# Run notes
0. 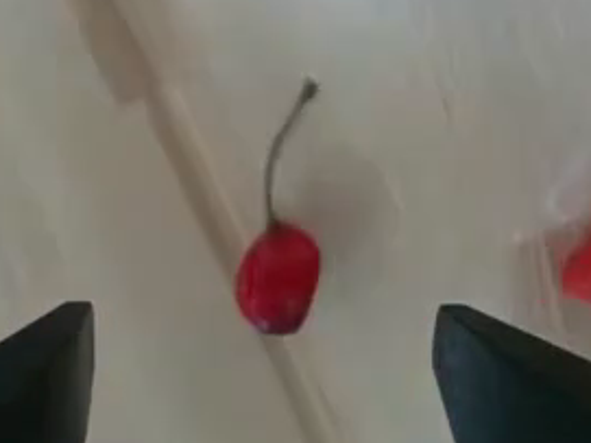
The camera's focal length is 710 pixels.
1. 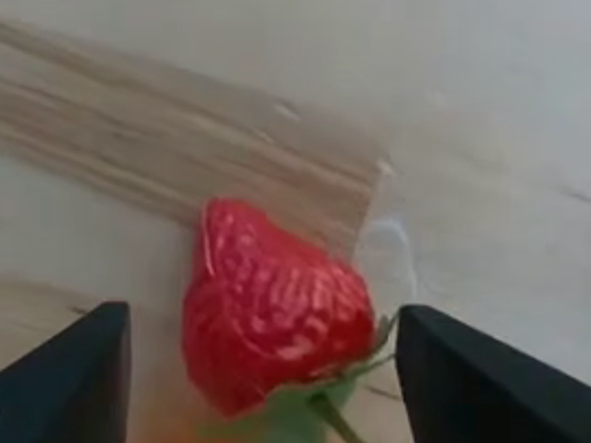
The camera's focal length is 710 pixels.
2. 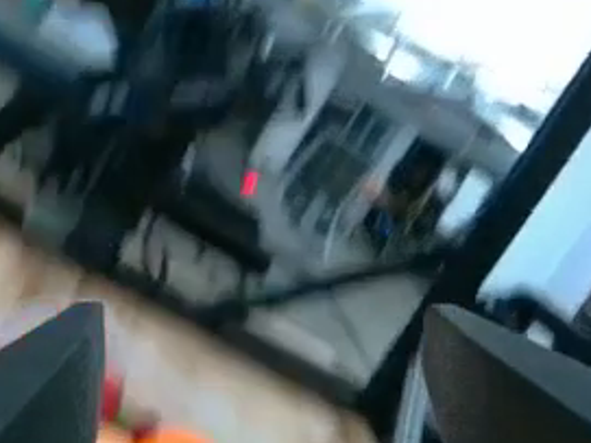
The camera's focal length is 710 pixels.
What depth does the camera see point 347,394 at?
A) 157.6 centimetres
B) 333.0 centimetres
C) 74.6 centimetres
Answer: C) 74.6 centimetres
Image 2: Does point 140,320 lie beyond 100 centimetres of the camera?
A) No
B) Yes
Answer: A) No
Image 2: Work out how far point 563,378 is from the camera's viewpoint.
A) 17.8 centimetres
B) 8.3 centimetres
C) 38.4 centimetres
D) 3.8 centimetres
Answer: B) 8.3 centimetres
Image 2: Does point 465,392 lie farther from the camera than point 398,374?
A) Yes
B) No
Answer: B) No
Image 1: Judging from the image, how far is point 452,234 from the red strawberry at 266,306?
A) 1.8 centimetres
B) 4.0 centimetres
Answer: B) 4.0 centimetres
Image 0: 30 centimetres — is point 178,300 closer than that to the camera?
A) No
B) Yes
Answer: B) Yes
